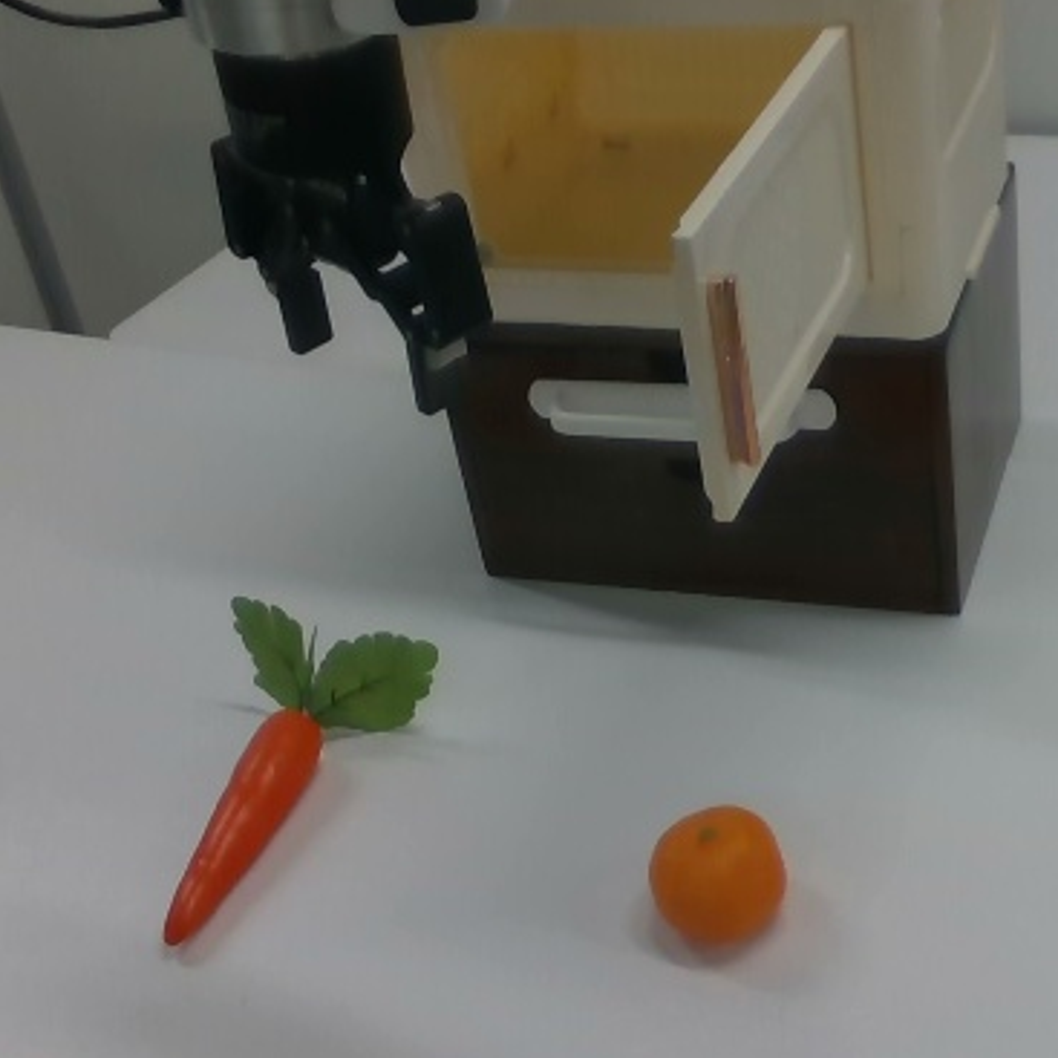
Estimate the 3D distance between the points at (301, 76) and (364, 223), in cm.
7.0
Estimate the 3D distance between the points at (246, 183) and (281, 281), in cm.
4.9
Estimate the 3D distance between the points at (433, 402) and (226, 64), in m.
0.17
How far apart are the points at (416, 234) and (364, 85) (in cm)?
6.3
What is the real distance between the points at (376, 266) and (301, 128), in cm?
7.5
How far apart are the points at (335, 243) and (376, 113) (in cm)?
6.1
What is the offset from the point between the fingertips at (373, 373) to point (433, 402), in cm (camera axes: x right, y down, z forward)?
3.3, 1.5, -3.7
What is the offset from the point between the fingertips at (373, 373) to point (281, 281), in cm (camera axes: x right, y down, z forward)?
-4.3, -4.3, 0.0
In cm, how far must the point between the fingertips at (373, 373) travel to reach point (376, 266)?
7.0
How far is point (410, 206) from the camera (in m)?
0.72
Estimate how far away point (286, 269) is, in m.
0.80
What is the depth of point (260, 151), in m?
0.71
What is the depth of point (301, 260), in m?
0.81
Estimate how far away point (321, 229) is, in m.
0.74
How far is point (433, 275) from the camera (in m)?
0.72
